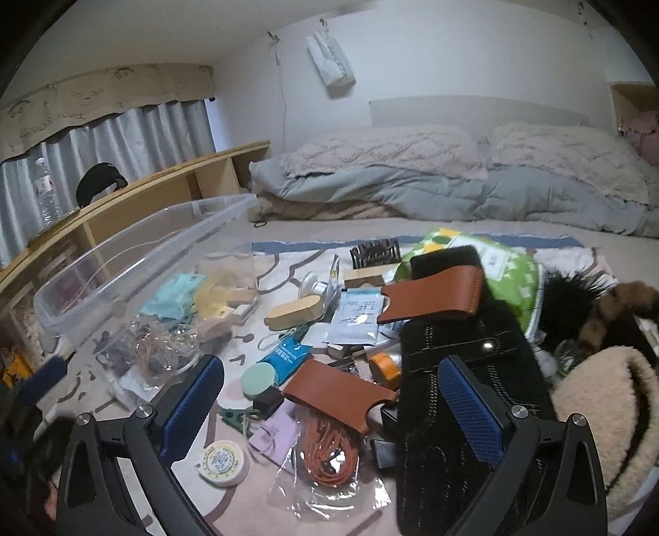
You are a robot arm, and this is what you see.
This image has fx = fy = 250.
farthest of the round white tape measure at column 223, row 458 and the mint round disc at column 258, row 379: The mint round disc
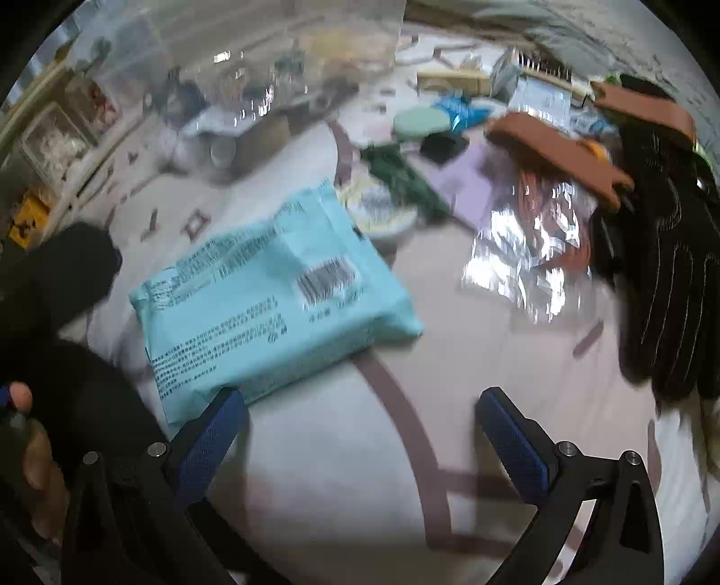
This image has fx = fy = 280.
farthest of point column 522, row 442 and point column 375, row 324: Point column 375, row 324
